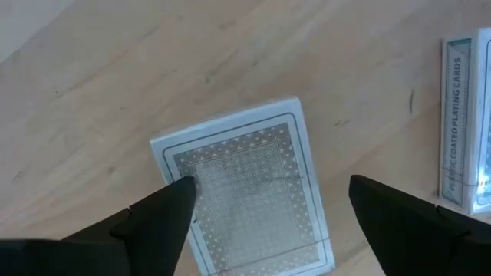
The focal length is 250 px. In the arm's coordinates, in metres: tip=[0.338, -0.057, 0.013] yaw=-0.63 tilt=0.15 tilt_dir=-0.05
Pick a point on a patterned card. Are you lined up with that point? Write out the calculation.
Patterned card: pixel (259, 236)
Spot straight below the gripper: (270, 183)
Offset right in the picture: about -0.005 m
Offset up in the picture: about -0.027 m
Picture right, in the arm's axes = (cos(yaw), sin(yaw)) = (cos(-0.63), sin(-0.63)) = (0.808, -0.589)
Picture up, in the arm's axes = (-sin(yaw), cos(yaw)) = (0.589, 0.808)
Move = offset right * picture right + offset up * picture up = -0.005 * (0.808, -0.589) + (-0.027) * (0.589, 0.808) = (-0.020, -0.019) m
Target = tip + move = (0.338, -0.057) + (-0.020, -0.019) = (0.318, -0.076) m
Distance to move = sqrt((-0.020)^2 + (-0.019)^2) = 0.028 m
Lined up (within 0.02 m)? 0.028 >= 0.02, so no
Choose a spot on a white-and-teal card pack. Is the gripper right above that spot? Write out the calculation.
White-and-teal card pack: pixel (466, 68)
Spot straight below the gripper: (270, 183)
Offset right in the picture: about 0.086 m
Offset up in the picture: about 0.049 m
Picture right, in the arm's axes = (cos(yaw), sin(yaw)) = (cos(-0.63), sin(-0.63)) = (0.808, -0.589)
Picture up, in the arm's axes = (-sin(yaw), cos(yaw)) = (0.589, 0.808)
Move = offset right * picture right + offset up * picture up = 0.086 * (0.808, -0.589) + 0.049 * (0.589, 0.808) = (0.098, -0.011) m
Target = tip + move = (0.338, -0.057) + (0.098, -0.011) = (0.436, -0.068) m
Distance to move = sqrt(0.098^2 + (-0.011)^2) = 0.099 m
Lined up (within 0.02 m)? 0.099 >= 0.02, so no
